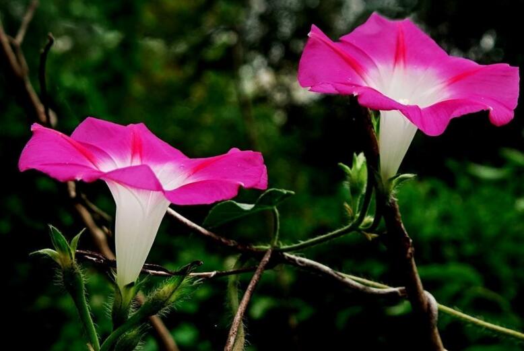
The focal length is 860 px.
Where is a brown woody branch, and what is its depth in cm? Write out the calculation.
Position in the image: (401, 242)
Endpoints: (354, 101), (433, 349)
Span in the image = √((433 − 354)² + (349 − 101)²) = 260 px
Real span ≈ 6.8 cm
Depth = focal length × real span ÷ span in the image = 860 × 6.8 ÷ 260 = 22.5 cm
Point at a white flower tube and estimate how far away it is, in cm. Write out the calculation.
Position in the image: (135, 228)
Endpoints: (122, 289), (141, 189)
Span in the image = √((141 − 122)² + (289 − 189)²) = 102 px
Real span ≈ 2.6 cm
Depth = focal length × real span ÷ span in the image = 860 × 2.6 ÷ 102 = 21.9 cm
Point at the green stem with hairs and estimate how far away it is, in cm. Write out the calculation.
Position in the image: (81, 302)
Endpoints: (69, 267), (97, 350)
Span in the image = √((97 − 69)² + (350 − 267)²) = 88 px
Real span ≈ 2.1 cm
Depth = focal length × real span ÷ span in the image = 860 × 2.1 ÷ 88 = 20.5 cm
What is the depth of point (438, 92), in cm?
23.4
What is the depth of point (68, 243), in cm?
21.6
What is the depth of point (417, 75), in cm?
24.0
